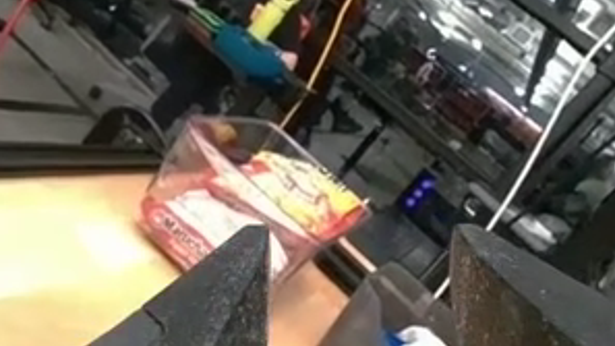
pixel (266, 245) vs pixel (272, 92) nearer	pixel (266, 245)
viewer distance to pixel (226, 148)	0.64 meters
distance from camera to pixel (56, 59)	3.07 meters
pixel (485, 154) camera depth	3.45 meters
lens-to-pixel (38, 193) distance	0.51 meters
depth of pixel (464, 170)	3.46 meters
